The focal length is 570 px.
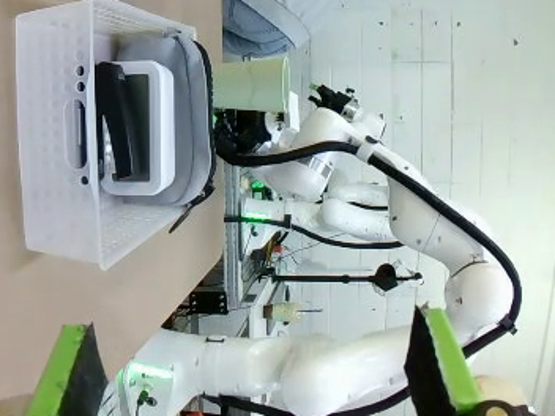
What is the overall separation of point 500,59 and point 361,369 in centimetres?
294.1

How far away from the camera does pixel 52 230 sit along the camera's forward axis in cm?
42.7

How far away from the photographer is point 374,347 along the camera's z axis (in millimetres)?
975

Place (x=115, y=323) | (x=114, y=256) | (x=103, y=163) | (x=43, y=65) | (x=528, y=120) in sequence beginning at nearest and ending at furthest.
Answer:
(x=43, y=65) < (x=114, y=256) < (x=103, y=163) < (x=115, y=323) < (x=528, y=120)

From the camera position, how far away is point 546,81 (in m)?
3.290

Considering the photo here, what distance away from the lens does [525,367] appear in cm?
360.7

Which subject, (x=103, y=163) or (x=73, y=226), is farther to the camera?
(x=103, y=163)

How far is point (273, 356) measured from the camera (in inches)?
40.21

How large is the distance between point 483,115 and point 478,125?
6.7 cm

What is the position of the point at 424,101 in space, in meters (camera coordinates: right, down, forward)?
(0.934, -0.651, 3.478)

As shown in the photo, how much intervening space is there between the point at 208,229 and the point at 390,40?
2795mm

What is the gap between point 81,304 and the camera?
540 mm

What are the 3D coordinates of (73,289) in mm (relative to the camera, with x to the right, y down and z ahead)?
(-195, 81, 524)

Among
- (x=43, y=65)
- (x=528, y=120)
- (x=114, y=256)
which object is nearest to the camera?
(x=43, y=65)

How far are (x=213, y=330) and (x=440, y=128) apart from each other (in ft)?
6.634

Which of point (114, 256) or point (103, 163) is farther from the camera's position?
point (103, 163)

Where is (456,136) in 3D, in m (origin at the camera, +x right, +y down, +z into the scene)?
(1.132, -0.432, 3.473)

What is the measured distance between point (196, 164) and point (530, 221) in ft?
10.883

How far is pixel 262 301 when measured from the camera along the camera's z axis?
2.535 meters

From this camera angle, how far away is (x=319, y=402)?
37.60 inches

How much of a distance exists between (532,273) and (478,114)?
1.090 metres

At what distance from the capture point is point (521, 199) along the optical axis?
11.289 ft

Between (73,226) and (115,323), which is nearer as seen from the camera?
(73,226)
